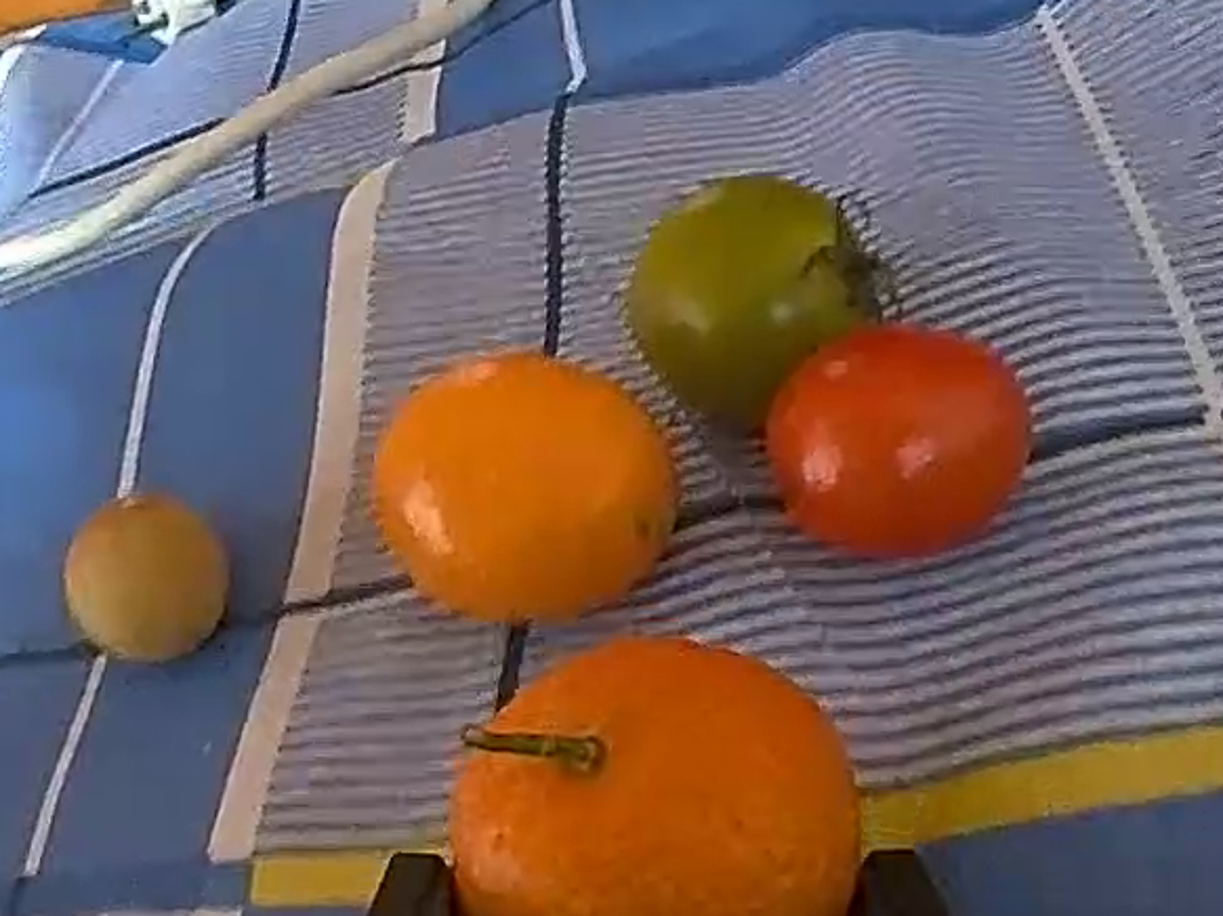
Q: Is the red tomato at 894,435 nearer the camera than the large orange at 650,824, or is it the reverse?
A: The large orange
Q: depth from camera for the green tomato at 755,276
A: 16.3 centimetres
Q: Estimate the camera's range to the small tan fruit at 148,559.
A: 18.3 centimetres
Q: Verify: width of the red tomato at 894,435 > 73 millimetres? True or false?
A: False
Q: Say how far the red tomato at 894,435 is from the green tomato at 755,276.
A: 3.2 centimetres
